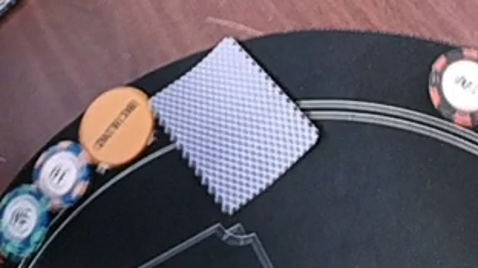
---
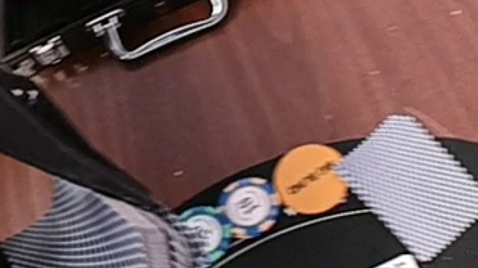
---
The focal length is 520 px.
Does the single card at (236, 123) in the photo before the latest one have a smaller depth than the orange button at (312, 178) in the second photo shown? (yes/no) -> yes
